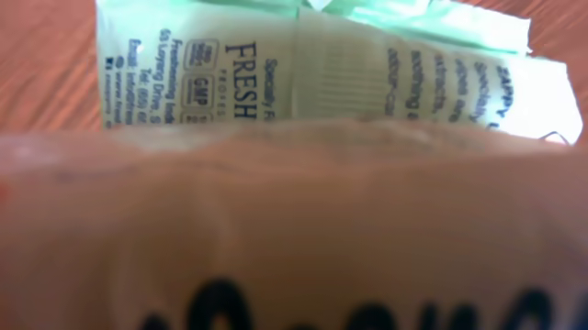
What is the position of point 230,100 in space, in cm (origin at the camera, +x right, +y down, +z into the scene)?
(-2.2, -2.2, 10.0)

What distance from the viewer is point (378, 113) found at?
11.0cm

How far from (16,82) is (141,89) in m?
0.195

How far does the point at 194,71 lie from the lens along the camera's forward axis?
97mm

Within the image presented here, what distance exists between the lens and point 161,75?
97 mm

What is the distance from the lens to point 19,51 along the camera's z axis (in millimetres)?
211

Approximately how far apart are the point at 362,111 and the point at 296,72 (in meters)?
0.028

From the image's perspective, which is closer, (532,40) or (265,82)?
(265,82)

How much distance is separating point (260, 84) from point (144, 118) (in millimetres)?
41

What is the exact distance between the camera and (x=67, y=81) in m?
0.217

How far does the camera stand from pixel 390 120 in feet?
0.365

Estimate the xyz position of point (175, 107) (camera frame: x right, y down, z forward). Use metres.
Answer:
(-0.040, -0.020, 0.100)

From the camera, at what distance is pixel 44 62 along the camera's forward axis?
0.699 ft

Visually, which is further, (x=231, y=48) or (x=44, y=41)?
(x=44, y=41)

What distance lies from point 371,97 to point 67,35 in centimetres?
22.6

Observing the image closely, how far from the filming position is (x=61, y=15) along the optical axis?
0.207m
